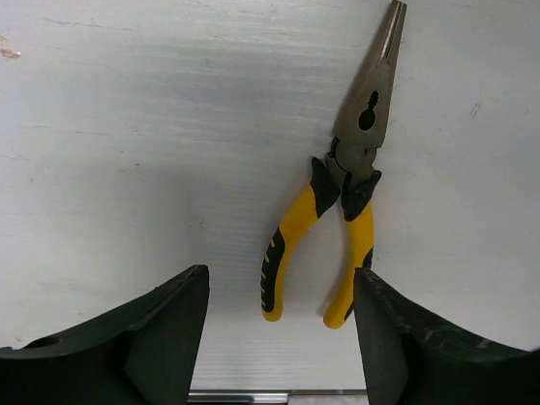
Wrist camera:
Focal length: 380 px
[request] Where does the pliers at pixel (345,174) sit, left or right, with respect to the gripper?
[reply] right
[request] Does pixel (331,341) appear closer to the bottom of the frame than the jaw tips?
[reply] yes
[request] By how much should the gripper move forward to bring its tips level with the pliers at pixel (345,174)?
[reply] 5 centimeters
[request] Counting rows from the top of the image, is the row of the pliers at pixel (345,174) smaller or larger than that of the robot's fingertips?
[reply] smaller
